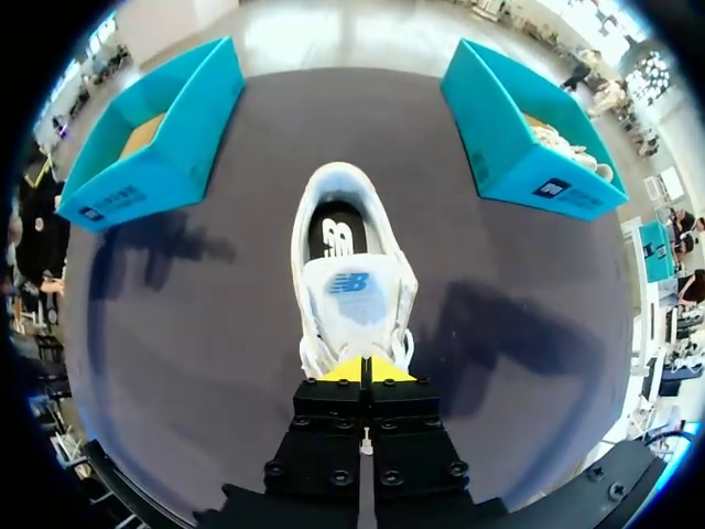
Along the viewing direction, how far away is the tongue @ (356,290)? Its depth is about 15.0 centimetres.
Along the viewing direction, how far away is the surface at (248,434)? Its depth is about 21.3 centimetres.
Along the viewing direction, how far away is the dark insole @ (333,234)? Its depth is about 22.8 centimetres.
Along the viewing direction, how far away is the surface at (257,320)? Its depth is about 24.7 centimetres.
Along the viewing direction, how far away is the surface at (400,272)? Its depth is about 15.4 centimetres.
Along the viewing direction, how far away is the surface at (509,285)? Its depth is about 29.2 centimetres.
